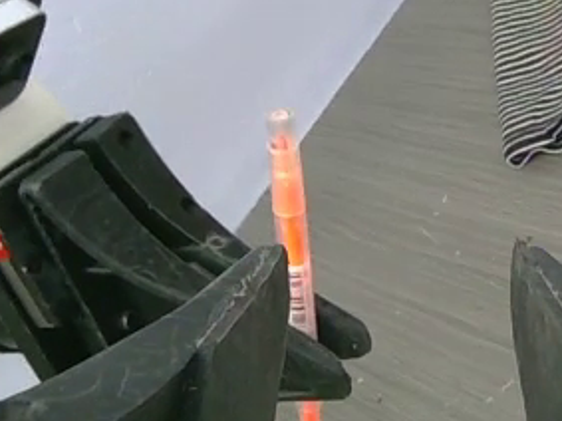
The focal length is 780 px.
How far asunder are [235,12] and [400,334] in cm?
43.4

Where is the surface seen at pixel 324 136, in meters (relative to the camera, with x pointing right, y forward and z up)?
(0.050, 0.882, 0.084)

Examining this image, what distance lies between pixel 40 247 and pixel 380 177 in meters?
0.555

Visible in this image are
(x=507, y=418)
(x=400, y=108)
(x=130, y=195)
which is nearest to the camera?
(x=130, y=195)

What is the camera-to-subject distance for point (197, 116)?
90.0 centimetres

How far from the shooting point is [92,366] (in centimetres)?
9.5

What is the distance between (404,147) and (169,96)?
26.7 centimetres

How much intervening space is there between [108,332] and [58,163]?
2.31 inches

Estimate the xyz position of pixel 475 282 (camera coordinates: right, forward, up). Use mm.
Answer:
(161, 636, -60)

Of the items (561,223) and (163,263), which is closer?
(163,263)

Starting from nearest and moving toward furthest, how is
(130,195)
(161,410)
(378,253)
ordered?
(161,410) → (130,195) → (378,253)

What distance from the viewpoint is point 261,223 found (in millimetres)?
872

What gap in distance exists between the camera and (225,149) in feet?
3.055

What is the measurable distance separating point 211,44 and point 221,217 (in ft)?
0.670

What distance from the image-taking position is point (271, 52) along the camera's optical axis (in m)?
0.932

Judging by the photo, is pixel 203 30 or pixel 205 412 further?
pixel 203 30

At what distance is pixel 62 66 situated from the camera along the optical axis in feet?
2.634

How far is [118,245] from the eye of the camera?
26.0 centimetres

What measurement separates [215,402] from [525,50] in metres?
0.714

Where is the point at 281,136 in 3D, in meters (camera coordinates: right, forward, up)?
(0.000, 0.230, 0.022)

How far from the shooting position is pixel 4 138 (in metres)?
0.273

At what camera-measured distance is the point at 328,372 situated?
0.260 metres

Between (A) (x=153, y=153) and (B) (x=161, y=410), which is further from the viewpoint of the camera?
(A) (x=153, y=153)
